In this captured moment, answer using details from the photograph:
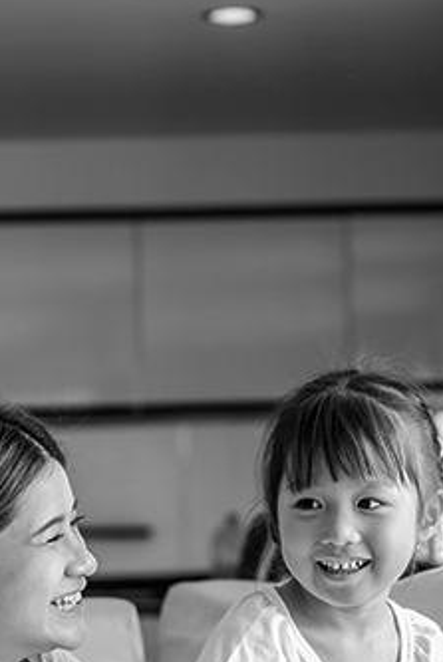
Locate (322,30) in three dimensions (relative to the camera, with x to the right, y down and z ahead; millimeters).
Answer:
(334, -983, 5780)

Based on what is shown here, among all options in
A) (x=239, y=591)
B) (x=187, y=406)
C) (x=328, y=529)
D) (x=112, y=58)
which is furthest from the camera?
(x=187, y=406)

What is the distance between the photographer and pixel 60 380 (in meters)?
7.29

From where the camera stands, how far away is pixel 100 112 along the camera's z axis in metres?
6.93

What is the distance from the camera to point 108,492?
23.7 feet

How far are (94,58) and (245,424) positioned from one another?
1.85m

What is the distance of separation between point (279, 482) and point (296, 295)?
563cm

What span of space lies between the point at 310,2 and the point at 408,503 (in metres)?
3.98

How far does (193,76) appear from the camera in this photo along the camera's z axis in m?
6.39

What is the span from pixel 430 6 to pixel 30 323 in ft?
8.20

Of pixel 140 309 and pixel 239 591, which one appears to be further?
pixel 140 309

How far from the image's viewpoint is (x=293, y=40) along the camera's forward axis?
5907mm

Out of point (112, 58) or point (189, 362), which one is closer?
point (112, 58)

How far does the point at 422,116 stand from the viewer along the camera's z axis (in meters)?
7.07

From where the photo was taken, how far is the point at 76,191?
7457mm

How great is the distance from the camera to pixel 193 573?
7.14 meters

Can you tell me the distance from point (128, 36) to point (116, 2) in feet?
1.23

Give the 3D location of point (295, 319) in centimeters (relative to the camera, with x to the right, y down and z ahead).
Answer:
(31, -5, 733)

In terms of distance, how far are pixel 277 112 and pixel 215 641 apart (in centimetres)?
549

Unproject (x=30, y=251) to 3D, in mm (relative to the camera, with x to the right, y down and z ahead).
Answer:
(-801, -332, 7361)

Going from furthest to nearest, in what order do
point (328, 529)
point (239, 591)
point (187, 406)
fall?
point (187, 406)
point (239, 591)
point (328, 529)

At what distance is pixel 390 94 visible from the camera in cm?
671

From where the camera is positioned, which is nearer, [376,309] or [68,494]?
[68,494]
